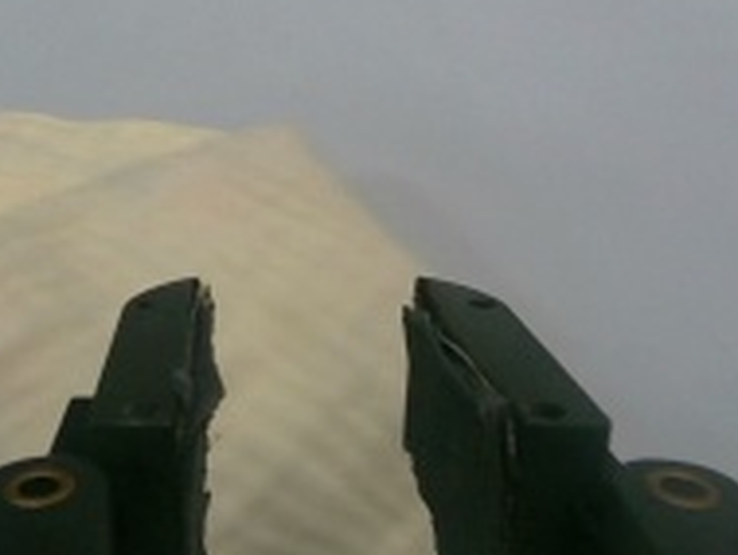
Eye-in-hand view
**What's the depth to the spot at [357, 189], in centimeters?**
24.7 cm

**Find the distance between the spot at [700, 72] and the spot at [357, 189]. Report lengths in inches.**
4.1 in

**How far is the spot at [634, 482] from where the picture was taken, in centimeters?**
7.3 cm

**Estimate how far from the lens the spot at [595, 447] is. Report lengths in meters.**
0.075 m

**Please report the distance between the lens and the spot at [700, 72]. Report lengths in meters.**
0.261 m

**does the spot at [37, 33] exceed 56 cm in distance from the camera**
Nope

